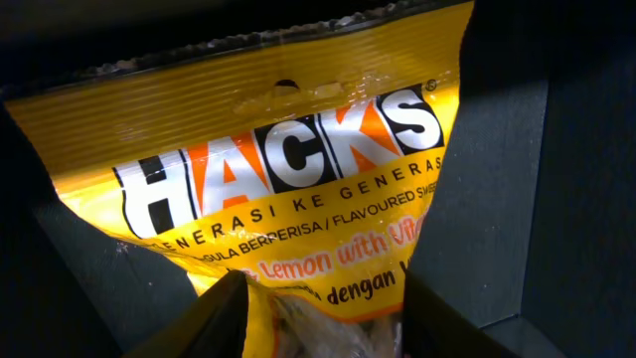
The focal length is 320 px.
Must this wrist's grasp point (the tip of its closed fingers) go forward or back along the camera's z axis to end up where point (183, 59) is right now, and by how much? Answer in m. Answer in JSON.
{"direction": "back", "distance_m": 0.020}

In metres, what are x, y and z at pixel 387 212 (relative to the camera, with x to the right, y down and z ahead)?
(0.019, 0.009, 0.087)

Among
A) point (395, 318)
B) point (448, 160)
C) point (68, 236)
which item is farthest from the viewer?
point (448, 160)

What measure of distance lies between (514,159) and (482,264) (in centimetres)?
5.6

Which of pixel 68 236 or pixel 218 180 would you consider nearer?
pixel 218 180

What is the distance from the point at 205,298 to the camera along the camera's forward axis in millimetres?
73

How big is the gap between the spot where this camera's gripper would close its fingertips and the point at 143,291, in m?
0.07

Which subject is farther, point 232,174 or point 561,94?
point 561,94

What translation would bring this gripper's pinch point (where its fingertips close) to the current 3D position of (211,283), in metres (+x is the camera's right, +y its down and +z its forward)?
(-0.031, -0.002, 0.003)

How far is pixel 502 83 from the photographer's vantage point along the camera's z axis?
123mm

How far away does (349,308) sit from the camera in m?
0.08

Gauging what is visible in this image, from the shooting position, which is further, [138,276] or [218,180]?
[138,276]

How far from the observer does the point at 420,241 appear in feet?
0.47

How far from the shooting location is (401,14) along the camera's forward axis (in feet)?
0.27

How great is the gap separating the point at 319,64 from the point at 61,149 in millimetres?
67

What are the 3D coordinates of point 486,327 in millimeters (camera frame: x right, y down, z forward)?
(96, 84, 179)

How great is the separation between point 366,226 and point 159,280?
85 millimetres

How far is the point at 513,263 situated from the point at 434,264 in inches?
1.86

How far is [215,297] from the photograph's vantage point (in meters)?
0.07

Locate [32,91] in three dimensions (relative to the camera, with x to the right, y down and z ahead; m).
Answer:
(-0.064, -0.019, 0.072)

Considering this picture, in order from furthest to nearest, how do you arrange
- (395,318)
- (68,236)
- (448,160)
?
1. (448,160)
2. (68,236)
3. (395,318)

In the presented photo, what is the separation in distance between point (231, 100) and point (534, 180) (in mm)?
140

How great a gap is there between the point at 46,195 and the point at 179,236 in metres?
0.05

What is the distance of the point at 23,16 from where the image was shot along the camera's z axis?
0.08 metres

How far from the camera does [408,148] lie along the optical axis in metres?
0.09

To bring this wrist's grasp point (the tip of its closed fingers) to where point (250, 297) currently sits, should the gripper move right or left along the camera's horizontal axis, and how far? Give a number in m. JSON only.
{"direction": "left", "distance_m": 0.018}

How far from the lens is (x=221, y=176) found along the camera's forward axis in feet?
0.28
